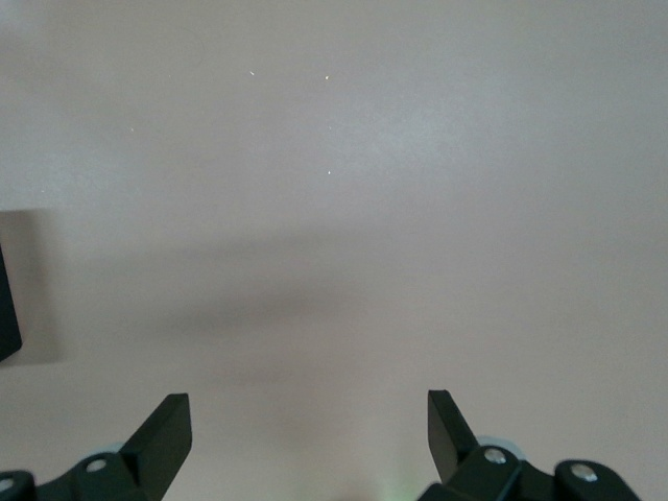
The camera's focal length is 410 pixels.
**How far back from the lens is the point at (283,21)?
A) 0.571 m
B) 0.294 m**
A) 0.571 m

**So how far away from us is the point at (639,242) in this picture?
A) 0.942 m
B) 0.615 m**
B) 0.615 m

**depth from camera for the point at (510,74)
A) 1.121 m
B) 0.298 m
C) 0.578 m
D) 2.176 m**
C) 0.578 m

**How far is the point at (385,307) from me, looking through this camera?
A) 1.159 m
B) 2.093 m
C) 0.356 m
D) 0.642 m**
D) 0.642 m

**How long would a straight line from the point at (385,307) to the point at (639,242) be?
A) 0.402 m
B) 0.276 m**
A) 0.402 m

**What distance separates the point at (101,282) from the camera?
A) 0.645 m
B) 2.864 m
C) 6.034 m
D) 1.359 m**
A) 0.645 m

